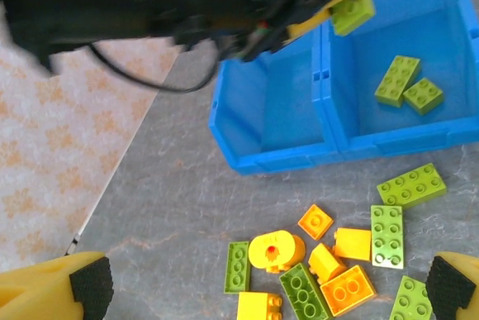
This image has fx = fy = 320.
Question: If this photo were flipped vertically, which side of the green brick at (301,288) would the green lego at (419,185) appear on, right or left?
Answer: right

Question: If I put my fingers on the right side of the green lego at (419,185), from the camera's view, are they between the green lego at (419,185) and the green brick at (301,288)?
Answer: no

